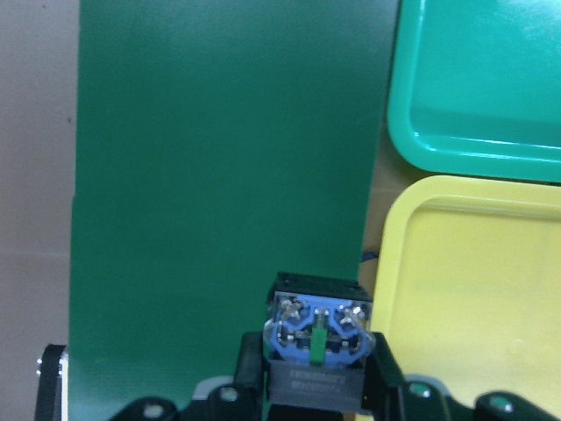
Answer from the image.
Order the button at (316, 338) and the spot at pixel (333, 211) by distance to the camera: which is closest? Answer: button at (316, 338)
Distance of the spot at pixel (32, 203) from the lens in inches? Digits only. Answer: 10.2
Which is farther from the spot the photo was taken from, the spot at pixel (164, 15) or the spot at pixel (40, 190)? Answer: spot at pixel (40, 190)
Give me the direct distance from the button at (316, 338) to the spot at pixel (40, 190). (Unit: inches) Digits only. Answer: 8.4
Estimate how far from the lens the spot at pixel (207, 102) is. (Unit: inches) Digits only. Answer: 7.7
